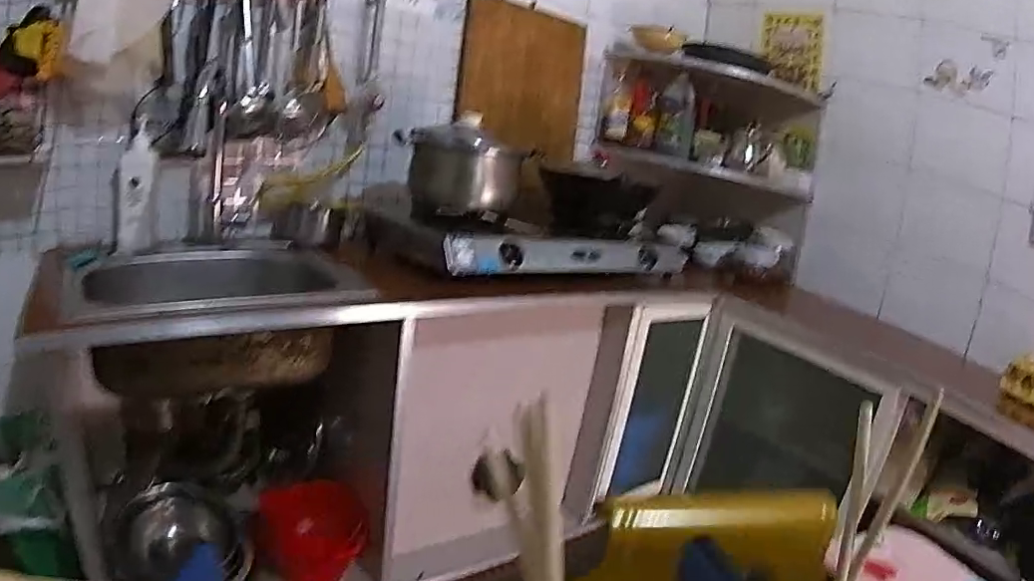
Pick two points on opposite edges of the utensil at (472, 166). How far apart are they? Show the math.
True span ≈ 26.9 cm
Endpoints: (408, 183), (532, 151)
Span in pixels = √((532 − 408)² + (183 − 151)²) = 128 px
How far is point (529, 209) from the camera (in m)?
1.555
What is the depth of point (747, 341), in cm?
142.7
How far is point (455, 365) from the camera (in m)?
1.171
